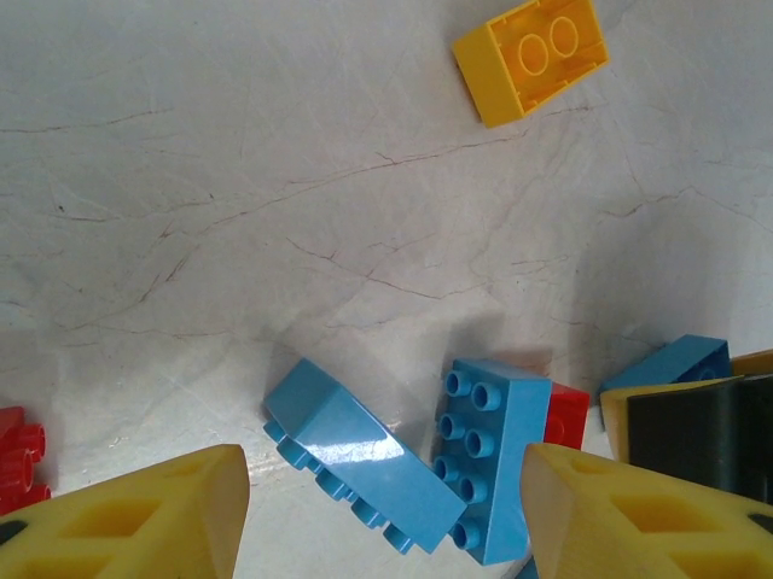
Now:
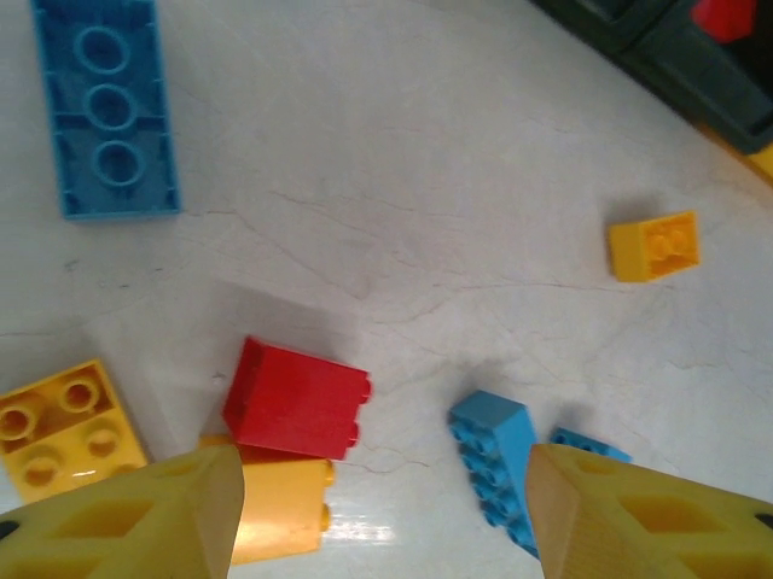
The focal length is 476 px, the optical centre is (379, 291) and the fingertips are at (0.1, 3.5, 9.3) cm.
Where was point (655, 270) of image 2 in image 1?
[532, 95]
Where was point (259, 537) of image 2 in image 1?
out of view
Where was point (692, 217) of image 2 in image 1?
out of view
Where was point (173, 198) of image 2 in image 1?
out of view
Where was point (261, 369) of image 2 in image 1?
out of view
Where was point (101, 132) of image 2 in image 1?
out of view
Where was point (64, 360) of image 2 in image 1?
out of view
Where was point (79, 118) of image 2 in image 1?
out of view
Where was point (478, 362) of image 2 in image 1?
[288, 321]
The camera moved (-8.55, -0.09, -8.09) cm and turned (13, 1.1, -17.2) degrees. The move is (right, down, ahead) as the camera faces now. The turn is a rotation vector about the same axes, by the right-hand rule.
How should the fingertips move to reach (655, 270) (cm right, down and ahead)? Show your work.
In image 1: (532, 95)
Lens distortion: small
Corrected for the turn = (532, 95) rotated by (-13, -1.1, 17.2) degrees = (547, 260)
Disparity in x = 547 - 655 = -108 px
Pixels from centre = 547 - 379 = 168 px
Depth = (focal length · move right - pixels from centre · move ahead) / disparity = (476 · (-8.55) - 168 · (-8.09)) / (-108) = (-4069.8 - (-1359.12)) / (-108) = -2710.68 / (-108) = 25.1 cm
Right of the camera = (x - centre x) · depth / focal length = (655 - 379) · 25.1 / 476 = 14.6 cm
Down from the camera = (y - centre y) · depth / focal length = (270 - 291) · 25.1 / 476 = -1.1 cm
From the fingertips = (right, down, depth) - fingertips = (14.6, -1.1, 25.1) - (0.1, 3.5, 9.3) = (14.5, -4.6, 15.8) cm
If I closed now, would that point be between the fingertips? no
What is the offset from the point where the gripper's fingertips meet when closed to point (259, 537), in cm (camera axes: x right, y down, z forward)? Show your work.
In image 1: out of view, so can't triangulate
Depth by eye ≈ 14.9 cm
Right of the camera = (x - centre x) · depth / focal length = (259 - 379) · 14.9 / 476 = -3.8 cm
Down from the camera = (y - centre y) · depth / focal length = (537 - 291) · 14.9 / 476 = 7.7 cm
From the fingertips = (right, down, depth) - fingertips = (-3.8, 7.7, 14.9) - (0.1, 3.5, 9.3) = (-3.9, 4.2, 5.6) cm
If I closed now, would that point be between the fingertips? no
